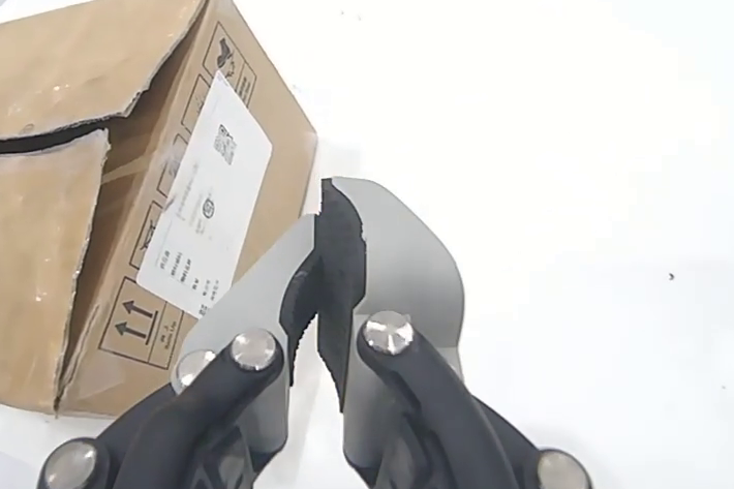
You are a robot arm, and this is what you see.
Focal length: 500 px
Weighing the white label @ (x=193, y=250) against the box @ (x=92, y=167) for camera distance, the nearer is the box.
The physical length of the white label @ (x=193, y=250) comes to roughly thirteen centimetres.
